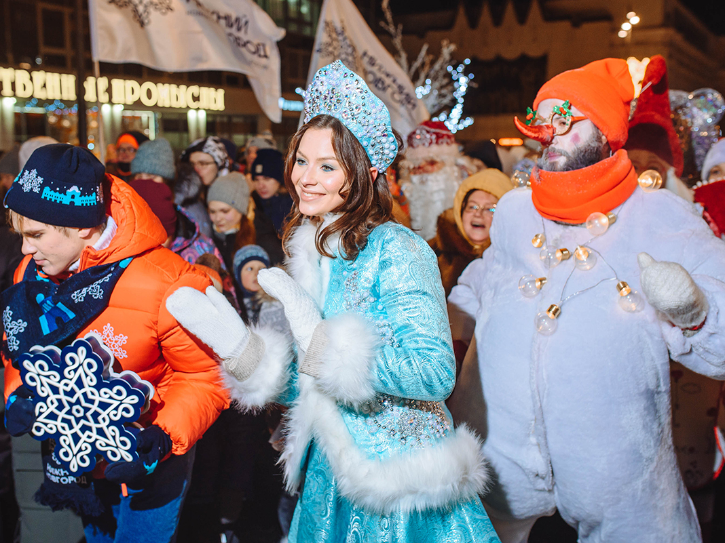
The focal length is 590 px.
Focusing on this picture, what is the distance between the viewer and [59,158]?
2054 mm

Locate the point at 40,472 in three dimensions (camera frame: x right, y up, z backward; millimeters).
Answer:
(-1500, -939, -2742)

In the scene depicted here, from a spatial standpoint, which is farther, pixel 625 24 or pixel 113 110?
pixel 625 24

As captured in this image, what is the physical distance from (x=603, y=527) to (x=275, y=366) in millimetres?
1325

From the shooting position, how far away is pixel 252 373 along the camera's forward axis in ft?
5.74

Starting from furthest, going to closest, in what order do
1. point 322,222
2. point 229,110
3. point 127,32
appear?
point 229,110 > point 127,32 > point 322,222

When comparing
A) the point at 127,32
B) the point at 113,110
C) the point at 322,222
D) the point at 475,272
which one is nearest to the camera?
the point at 322,222

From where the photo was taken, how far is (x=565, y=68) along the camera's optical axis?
3393cm

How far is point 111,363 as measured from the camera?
1963 mm

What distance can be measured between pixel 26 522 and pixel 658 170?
348 centimetres

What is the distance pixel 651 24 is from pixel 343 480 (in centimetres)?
3862

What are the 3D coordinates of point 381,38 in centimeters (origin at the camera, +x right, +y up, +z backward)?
(104, 1250, -3154)

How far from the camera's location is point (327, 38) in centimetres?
672

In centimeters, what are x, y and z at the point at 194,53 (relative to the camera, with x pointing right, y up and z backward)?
(-157, 204, -550)

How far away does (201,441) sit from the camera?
3750 mm

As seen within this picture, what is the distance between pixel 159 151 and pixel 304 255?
11.6 ft

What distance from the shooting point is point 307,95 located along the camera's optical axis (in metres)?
1.91

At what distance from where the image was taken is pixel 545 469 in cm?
219

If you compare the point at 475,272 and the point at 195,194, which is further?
the point at 195,194

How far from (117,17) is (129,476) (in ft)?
14.1

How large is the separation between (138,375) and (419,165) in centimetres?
469

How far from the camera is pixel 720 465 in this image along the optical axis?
3163mm
